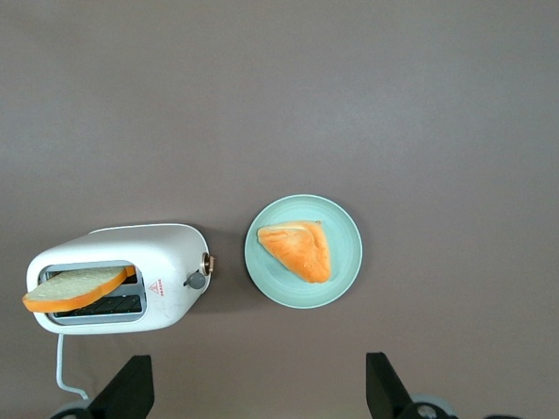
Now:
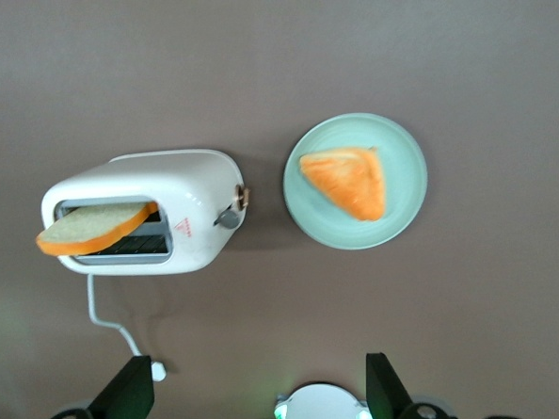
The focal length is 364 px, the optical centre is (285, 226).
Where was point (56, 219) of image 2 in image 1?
[40, 283]
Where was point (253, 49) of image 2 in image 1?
[220, 144]
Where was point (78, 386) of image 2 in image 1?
out of view
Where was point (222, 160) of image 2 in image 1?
[192, 231]
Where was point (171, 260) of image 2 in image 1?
[144, 318]
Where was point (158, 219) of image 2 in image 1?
[135, 281]
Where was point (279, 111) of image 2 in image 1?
[240, 192]
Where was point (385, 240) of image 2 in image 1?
[332, 299]
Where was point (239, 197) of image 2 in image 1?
[205, 263]
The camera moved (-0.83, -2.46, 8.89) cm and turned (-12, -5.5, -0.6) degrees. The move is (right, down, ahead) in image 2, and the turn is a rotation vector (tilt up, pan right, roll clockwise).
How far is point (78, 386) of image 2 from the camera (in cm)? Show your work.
Match in image 1: out of view, so can't triangulate
Depth by eye ≈ 78.4 cm
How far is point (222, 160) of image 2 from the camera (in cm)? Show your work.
Match in image 1: (192, 231)
Lens distortion: small
Corrected for the turn = (192, 231) rotated by (12, 5.5, 0.6) degrees = (227, 154)
Shift in y = 154 - 160 = -6 px, too small to triangulate
Depth by eye ≈ 51.7 cm
